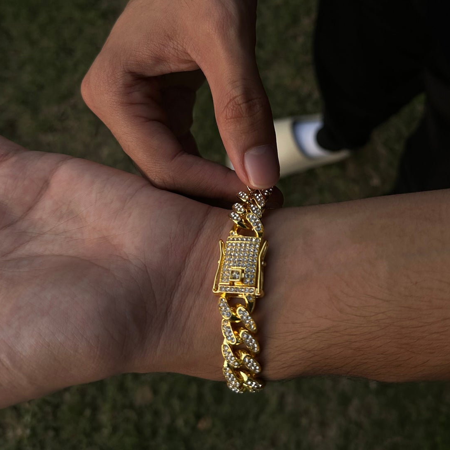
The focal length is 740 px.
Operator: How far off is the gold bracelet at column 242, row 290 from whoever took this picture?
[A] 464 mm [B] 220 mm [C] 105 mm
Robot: [B] 220 mm
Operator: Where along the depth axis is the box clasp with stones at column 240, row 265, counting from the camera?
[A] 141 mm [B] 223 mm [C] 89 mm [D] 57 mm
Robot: [B] 223 mm
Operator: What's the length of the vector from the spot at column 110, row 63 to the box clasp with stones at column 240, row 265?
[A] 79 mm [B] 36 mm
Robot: [A] 79 mm
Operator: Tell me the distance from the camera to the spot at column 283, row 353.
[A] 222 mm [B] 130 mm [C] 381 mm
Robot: [A] 222 mm
